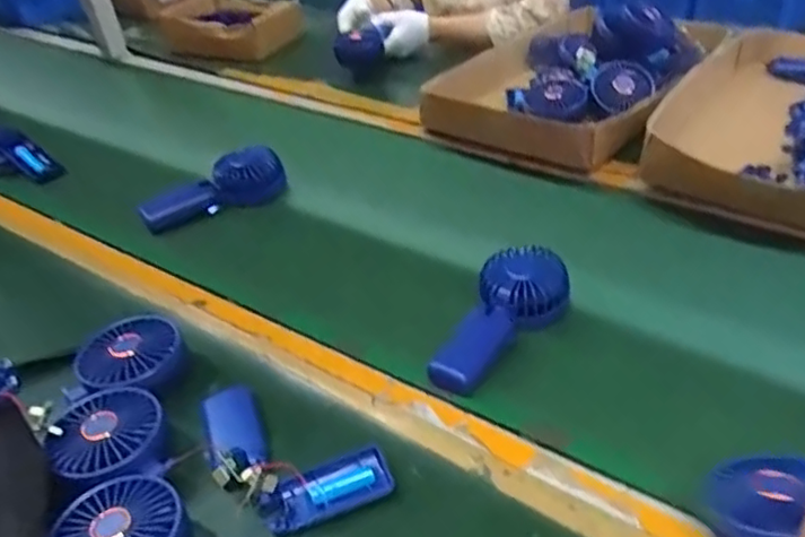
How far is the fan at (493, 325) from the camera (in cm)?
62.1
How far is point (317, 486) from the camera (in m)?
0.492
